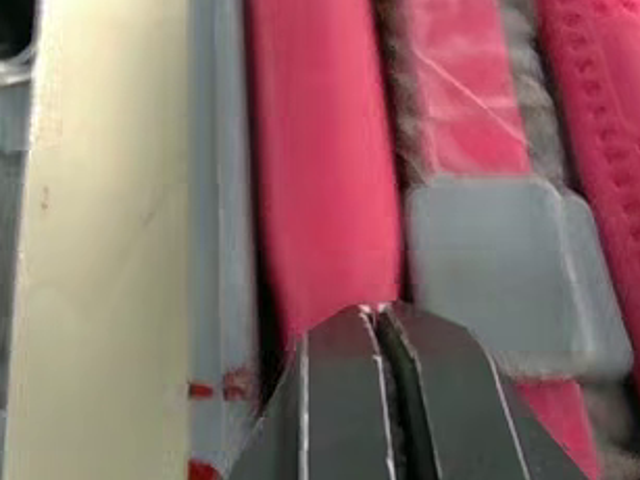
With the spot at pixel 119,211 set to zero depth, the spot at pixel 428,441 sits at -8 cm.
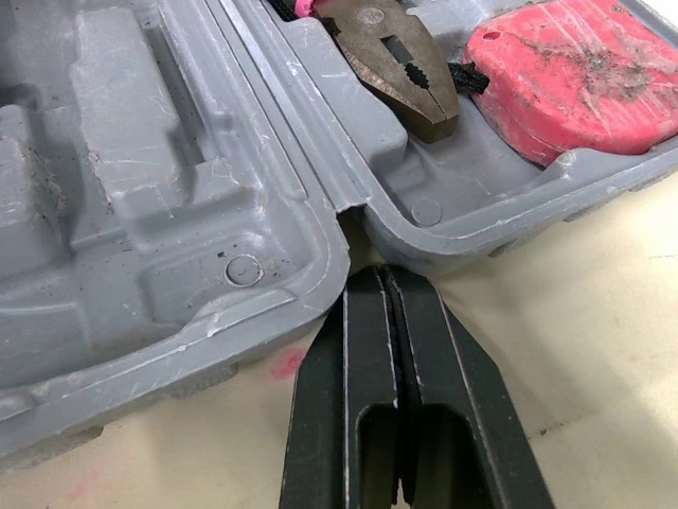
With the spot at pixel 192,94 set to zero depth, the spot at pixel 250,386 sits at -2 cm.
